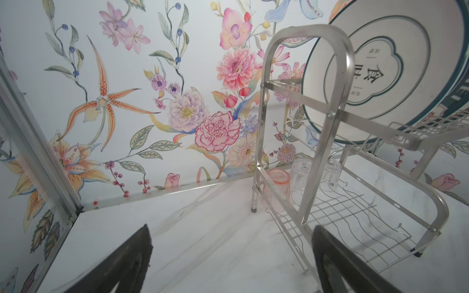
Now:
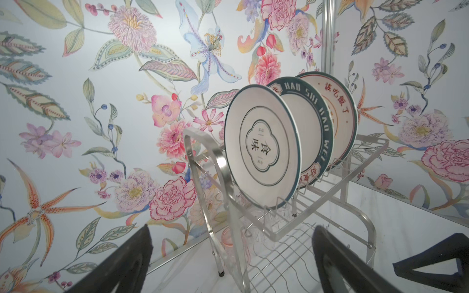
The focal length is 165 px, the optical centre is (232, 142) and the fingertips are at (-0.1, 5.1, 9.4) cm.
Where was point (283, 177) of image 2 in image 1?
[399, 105]
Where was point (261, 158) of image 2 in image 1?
[359, 88]
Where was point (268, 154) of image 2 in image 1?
[376, 81]
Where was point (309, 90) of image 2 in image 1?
out of view
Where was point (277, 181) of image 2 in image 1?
[384, 111]
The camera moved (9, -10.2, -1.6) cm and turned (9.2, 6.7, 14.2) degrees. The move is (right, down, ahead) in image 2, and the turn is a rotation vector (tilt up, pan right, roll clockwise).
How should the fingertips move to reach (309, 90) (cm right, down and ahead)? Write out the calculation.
Match in image 1: out of view, so can't triangulate
Estimated depth ≈ 26.3 cm
Right of the camera ≈ 12.3 cm
Down from the camera ≈ -7.8 cm
Offset = (right, down, depth) - fingertips = (12.3, -7.8, 26.3) - (-0.1, 5.1, 9.4) = (12.4, -12.9, 16.9) cm
Between the fingers? no
